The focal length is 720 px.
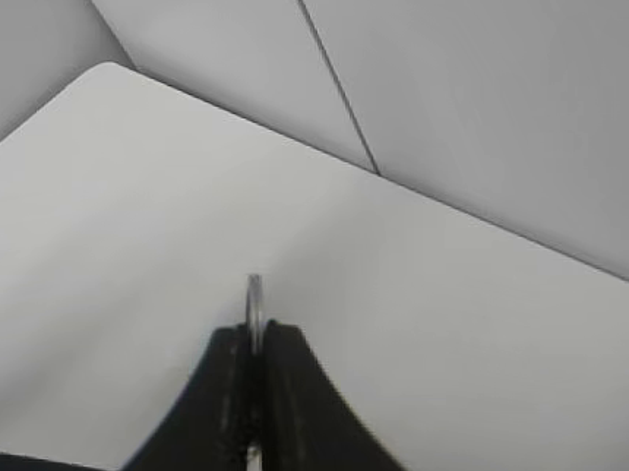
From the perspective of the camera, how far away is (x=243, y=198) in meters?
0.467

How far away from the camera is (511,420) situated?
0.977 feet

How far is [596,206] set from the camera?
0.299 meters

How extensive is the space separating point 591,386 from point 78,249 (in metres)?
0.357

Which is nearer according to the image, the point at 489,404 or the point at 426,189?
the point at 489,404

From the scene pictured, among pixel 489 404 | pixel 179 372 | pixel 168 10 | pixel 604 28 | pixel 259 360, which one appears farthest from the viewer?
pixel 168 10

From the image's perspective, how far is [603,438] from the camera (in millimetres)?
278

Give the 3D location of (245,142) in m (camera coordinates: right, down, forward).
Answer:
(-0.050, -0.066, 0.508)

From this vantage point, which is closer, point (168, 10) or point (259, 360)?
point (259, 360)

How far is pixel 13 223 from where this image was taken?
1.892ft

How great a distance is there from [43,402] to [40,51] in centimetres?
40.2

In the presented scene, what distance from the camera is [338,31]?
0.344m

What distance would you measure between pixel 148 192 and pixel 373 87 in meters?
0.225

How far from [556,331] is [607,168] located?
0.252 feet

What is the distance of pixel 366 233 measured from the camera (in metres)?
0.400

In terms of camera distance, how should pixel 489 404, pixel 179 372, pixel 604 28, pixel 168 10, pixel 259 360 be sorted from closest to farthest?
pixel 259 360 < pixel 604 28 < pixel 489 404 < pixel 179 372 < pixel 168 10

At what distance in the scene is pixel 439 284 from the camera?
0.357 m

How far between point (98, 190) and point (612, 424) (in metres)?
0.405

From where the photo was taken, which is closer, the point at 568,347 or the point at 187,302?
the point at 568,347

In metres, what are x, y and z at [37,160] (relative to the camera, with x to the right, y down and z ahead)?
(-0.251, -0.068, 0.634)

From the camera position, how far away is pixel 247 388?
0.096 metres

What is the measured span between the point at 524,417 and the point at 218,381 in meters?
0.228

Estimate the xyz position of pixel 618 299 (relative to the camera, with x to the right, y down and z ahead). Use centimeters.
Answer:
(12.7, 2.7, 31.4)
